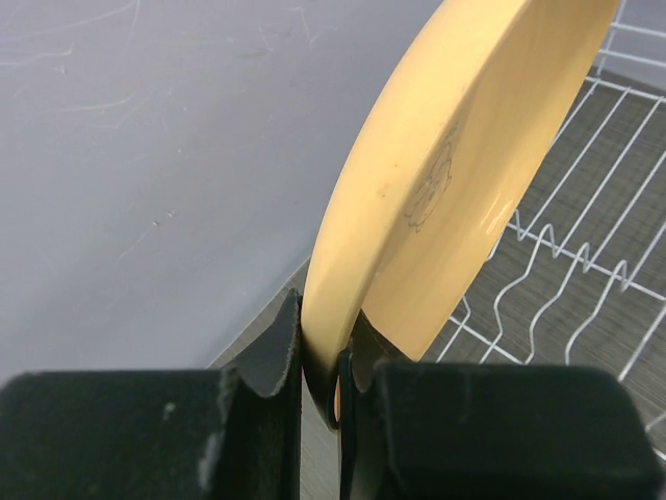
From this vantage point, how far off is point <628, 311>?
(A) 72.5cm (B) 8.4cm (C) 17.2cm (D) 35.3cm
(D)
Tell me the distance between the yellow plate at <458, 177> and the dish rack at <583, 260>.
(A) 25.9cm (B) 39.6cm
(A)
Guess how far point <214, 256> is from the lens.
(A) 40.8cm (B) 78.9cm
(A)
